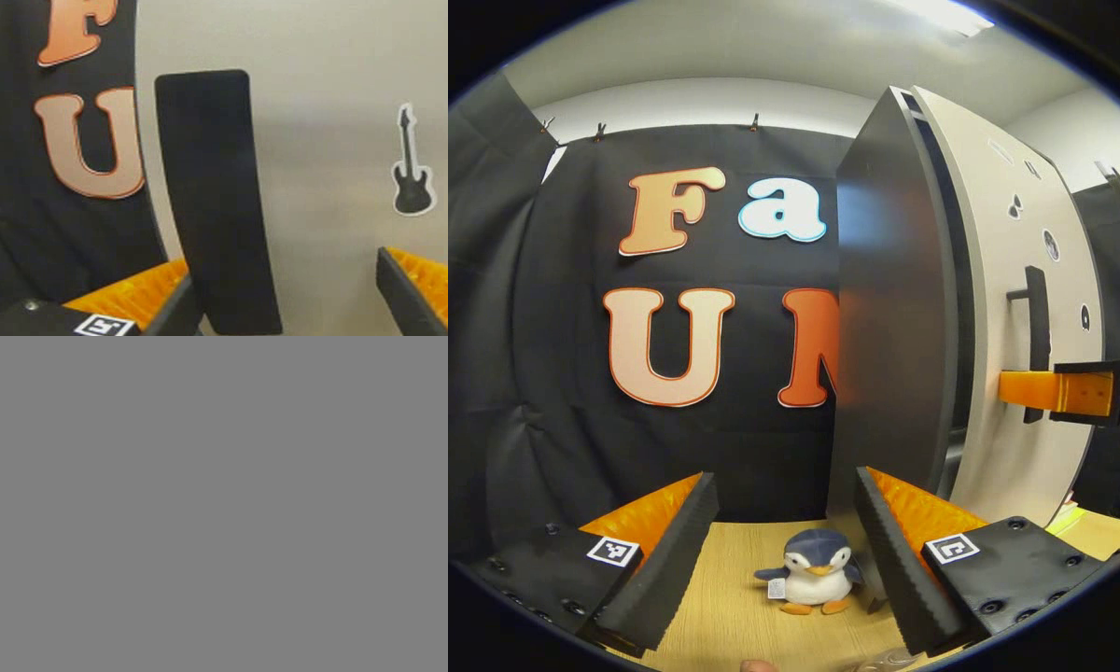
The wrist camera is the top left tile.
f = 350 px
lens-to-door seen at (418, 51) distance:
13.6 cm
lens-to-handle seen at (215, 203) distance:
12.5 cm
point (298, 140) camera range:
15.2 cm
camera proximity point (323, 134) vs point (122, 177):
Point (323, 134)
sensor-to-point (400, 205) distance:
15.1 cm
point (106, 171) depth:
77.4 cm
